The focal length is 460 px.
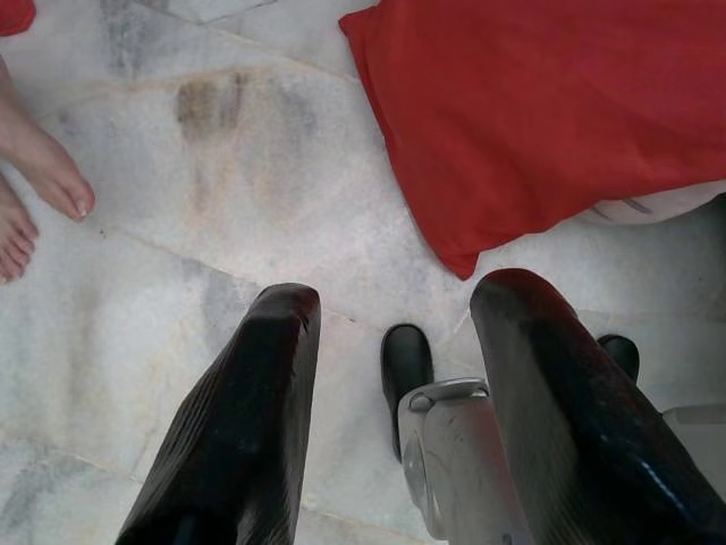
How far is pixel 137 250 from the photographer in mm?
649

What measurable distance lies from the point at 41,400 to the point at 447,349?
22.68 inches

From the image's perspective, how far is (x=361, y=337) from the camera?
638mm

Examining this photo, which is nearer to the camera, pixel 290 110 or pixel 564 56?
pixel 564 56

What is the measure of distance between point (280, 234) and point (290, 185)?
0.229ft

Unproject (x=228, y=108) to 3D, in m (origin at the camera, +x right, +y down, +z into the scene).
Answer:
(-0.193, -0.230, 0.652)

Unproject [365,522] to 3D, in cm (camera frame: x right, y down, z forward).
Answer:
(0.2, 34.8, 63.2)

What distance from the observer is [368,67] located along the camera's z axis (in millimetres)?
605

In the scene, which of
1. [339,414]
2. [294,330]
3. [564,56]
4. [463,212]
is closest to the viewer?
[294,330]

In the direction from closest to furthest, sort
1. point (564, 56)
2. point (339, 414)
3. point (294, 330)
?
point (294, 330)
point (564, 56)
point (339, 414)

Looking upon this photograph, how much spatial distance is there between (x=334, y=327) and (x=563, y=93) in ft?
1.32

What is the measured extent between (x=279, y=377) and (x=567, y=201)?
40.4 cm

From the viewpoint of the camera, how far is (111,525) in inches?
25.33

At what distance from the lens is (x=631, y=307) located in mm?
635

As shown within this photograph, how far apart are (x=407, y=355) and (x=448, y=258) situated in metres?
0.14

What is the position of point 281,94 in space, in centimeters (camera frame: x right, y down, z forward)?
(-11.7, -24.8, 65.0)

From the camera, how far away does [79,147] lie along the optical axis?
65.6cm

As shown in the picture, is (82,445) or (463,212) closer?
(463,212)

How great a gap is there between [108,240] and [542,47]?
0.60m

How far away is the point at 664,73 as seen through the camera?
32.2 centimetres

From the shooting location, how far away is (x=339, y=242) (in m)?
0.64

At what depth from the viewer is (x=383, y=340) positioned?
0.63 metres

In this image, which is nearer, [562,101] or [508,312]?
[508,312]
